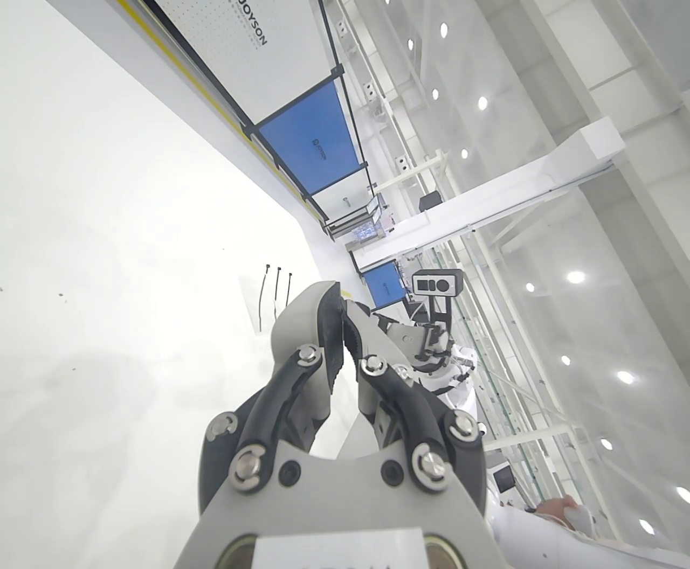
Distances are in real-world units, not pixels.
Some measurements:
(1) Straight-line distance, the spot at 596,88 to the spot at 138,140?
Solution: Approximately 383.7 cm.
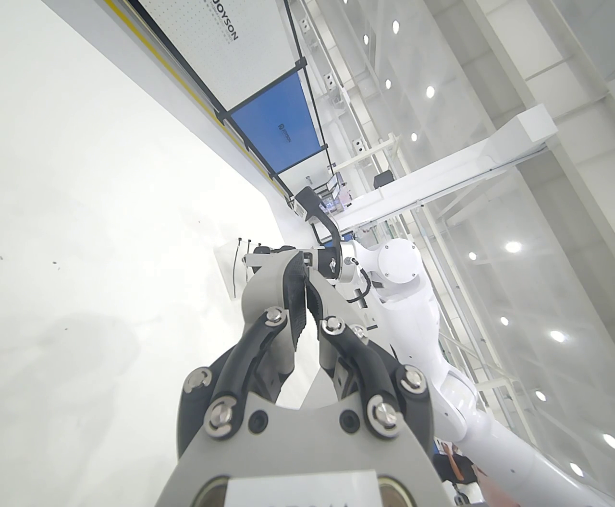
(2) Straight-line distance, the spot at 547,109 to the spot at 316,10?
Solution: Approximately 460.0 cm.
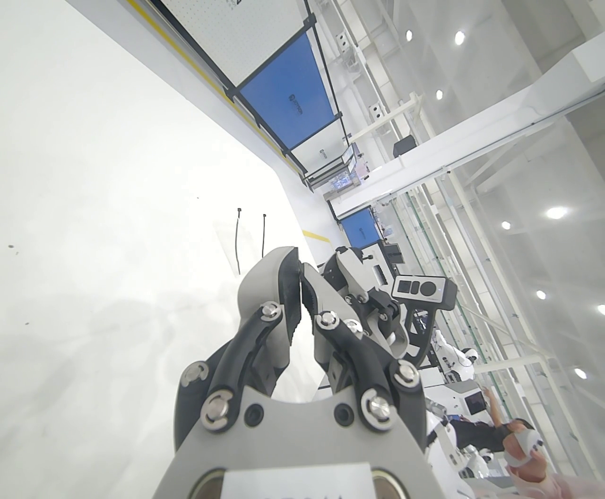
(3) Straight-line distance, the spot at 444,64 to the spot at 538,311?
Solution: Approximately 414.6 cm.
